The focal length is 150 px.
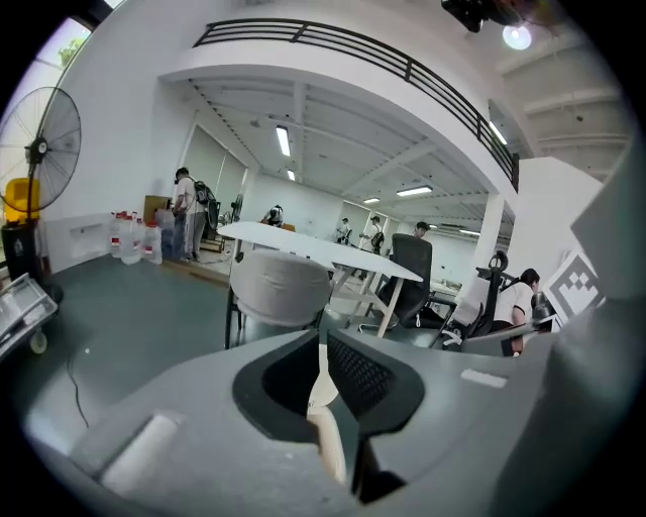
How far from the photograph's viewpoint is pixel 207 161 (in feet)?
9.589

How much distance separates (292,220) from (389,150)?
3.919m

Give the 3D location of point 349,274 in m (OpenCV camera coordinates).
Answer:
(0.188, 0.132, 1.092)

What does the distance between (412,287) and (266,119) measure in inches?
143.01

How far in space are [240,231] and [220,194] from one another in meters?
4.933

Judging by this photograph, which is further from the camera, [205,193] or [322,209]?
[322,209]

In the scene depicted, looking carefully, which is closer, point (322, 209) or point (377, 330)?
point (377, 330)

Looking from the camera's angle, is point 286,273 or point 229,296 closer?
point 286,273

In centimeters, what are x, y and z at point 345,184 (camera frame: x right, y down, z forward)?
(78.6, -257.5, 515.3)

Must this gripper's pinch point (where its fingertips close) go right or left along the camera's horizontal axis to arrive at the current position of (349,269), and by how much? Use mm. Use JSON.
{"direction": "right", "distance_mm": 179}

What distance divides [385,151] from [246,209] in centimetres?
503.1

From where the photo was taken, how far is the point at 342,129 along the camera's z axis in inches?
92.36

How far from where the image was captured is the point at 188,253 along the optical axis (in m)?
2.266

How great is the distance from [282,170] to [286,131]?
3.125m

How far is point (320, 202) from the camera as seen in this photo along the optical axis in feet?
17.794

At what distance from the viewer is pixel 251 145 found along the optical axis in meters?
3.873

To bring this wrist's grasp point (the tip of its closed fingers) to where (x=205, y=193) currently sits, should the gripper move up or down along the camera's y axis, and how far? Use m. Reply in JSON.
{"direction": "up", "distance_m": 1.117}

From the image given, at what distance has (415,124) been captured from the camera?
1350 millimetres

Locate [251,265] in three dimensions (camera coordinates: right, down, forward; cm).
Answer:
(-23.1, 2.9, 46.3)

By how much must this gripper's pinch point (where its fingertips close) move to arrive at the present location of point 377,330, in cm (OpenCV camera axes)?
(57.9, 77.3, 142.9)

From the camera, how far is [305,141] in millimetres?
3155

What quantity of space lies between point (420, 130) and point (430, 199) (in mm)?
3329

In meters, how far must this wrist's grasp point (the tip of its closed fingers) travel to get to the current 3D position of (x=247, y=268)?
0.452

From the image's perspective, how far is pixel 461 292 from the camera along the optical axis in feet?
6.614

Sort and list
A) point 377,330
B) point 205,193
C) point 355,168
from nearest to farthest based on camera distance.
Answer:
point 377,330 → point 205,193 → point 355,168

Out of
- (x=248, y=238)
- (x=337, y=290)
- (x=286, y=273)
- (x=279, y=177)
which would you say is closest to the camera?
(x=286, y=273)

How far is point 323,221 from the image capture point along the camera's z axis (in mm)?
5555
